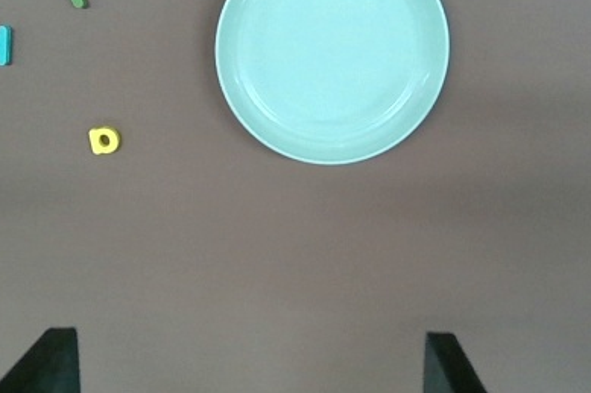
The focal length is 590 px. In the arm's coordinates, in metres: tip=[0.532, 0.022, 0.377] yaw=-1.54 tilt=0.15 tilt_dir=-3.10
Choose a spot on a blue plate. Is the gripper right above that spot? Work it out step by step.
Blue plate: at (333, 46)
Going straight down, the gripper lands at: (277, 89)
Gap right in the image ~ 0.050 m
Gap up in the image ~ 0.037 m
Image right, in the arm's axes = (cos(yaw), sin(yaw)) = (cos(-1.54), sin(-1.54)) = (0.031, -1.000)
Image up, in the arm's axes = (-sin(yaw), cos(yaw)) = (1.000, 0.031)
Move = gap right * image right + gap up * image up = 0.050 * (0.031, -1.000) + 0.037 * (1.000, 0.031) = (0.039, -0.049) m
New position = tip + move = (0.532, 0.022) + (0.039, -0.049) = (0.571, -0.027) m
Length of the move = sqrt(0.039**2 + (-0.049)**2) = 0.063 m
Lined up (within 0.02 m)? 0.063 >= 0.02, so no
